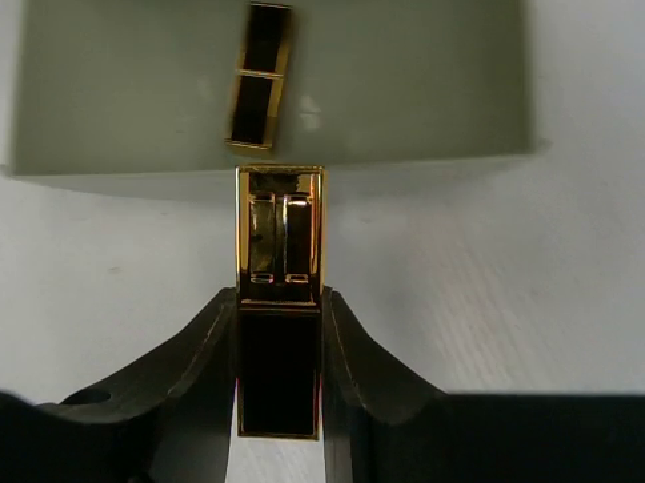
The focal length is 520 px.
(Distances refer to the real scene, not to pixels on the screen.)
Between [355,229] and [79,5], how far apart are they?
203mm

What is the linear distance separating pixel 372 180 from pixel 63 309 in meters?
0.198

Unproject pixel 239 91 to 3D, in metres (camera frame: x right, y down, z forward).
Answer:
(-0.042, -0.075, 0.259)

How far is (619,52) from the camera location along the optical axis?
271 mm

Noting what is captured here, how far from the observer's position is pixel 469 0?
0.286 meters

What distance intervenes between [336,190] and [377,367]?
20.4 cm

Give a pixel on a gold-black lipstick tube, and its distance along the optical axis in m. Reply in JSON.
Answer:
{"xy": [279, 261], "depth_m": 0.132}

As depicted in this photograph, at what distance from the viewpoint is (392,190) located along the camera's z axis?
0.924 ft

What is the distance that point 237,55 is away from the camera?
0.999 feet

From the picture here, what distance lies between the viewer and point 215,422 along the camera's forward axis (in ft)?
0.318

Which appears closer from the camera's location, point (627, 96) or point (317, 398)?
point (317, 398)

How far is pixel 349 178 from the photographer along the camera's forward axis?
28.6 centimetres

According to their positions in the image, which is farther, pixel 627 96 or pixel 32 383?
pixel 32 383

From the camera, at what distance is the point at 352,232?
0.283 metres

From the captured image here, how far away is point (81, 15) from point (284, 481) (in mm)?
284

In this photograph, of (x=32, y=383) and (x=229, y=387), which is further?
(x=32, y=383)

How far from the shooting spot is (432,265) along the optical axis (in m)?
0.274

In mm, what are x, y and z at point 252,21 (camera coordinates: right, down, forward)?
(-35, -110, 260)
